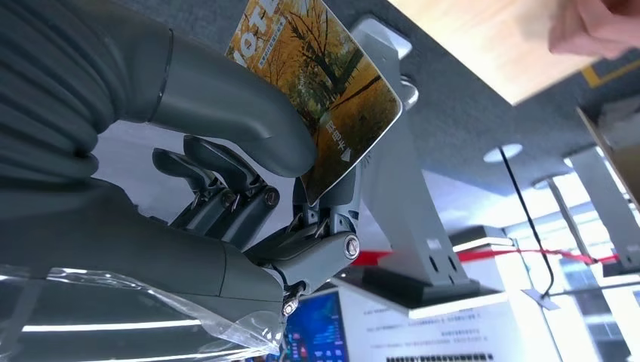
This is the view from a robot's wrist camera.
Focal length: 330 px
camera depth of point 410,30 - 4.5 feet
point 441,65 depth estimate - 5.2 feet
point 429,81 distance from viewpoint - 5.6 feet
